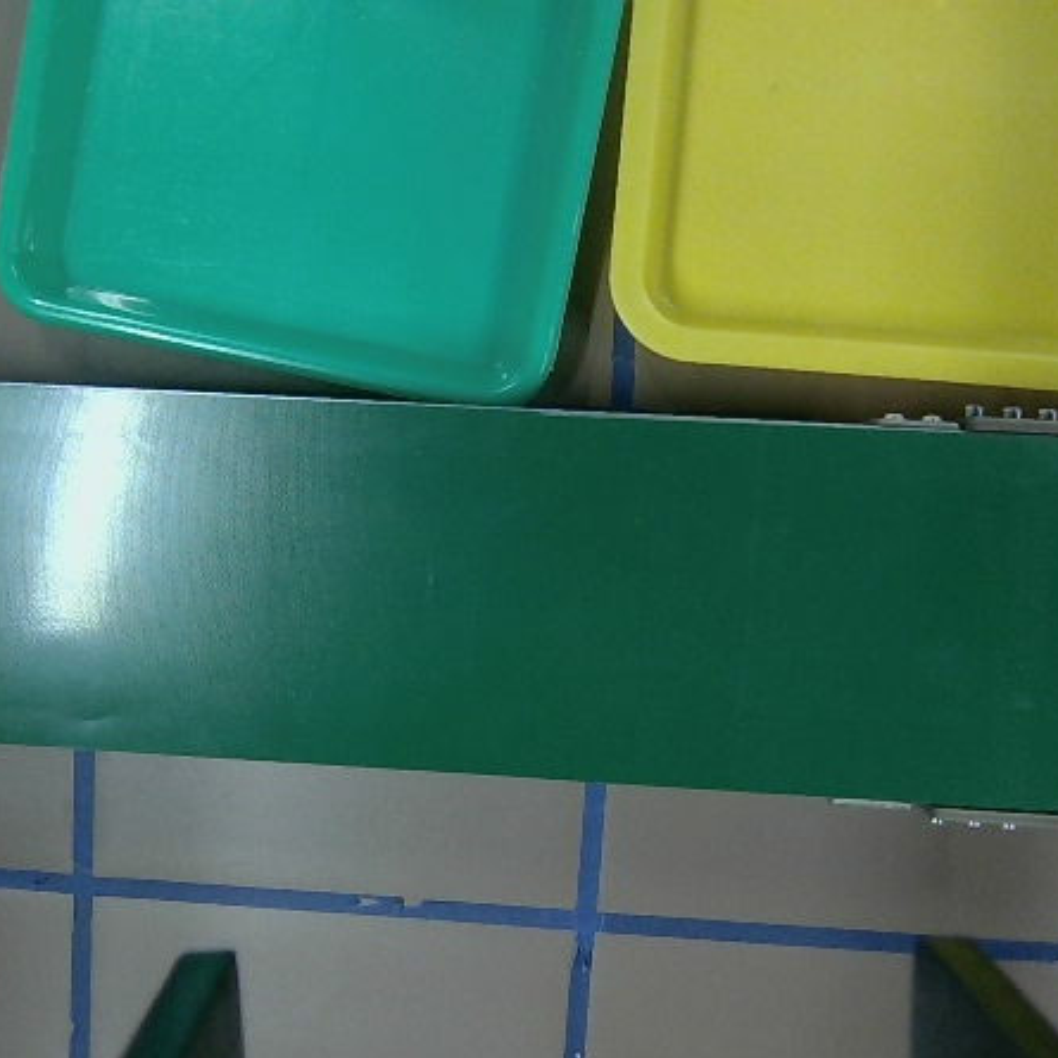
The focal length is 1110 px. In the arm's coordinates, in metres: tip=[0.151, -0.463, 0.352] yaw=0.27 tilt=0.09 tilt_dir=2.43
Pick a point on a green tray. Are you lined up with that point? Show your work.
Green tray: pixel (322, 189)
Where the gripper would land: (557, 690)
Offset right in the image ≈ -0.103 m
Offset up in the image ≈ 0.220 m
Image right, in the arm's axes = (cos(yaw), sin(yaw)) = (cos(0.27), sin(0.27)) = (0.964, 0.267)
Image up, in the arm's axes = (-sin(yaw), cos(yaw)) = (-0.267, 0.964)
Move = offset right × image right + offset up × image up = -0.103 × (0.964, 0.267) + 0.220 × (-0.267, 0.964) = (-0.158, 0.185) m
Target = tip + move = (0.151, -0.463) + (-0.158, 0.185) = (-0.007, -0.278) m
Length of the move = √((-0.158)² + 0.185²) = 0.243 m
Lined up (within 0.02 m)? 0.243 ≥ 0.02, so no
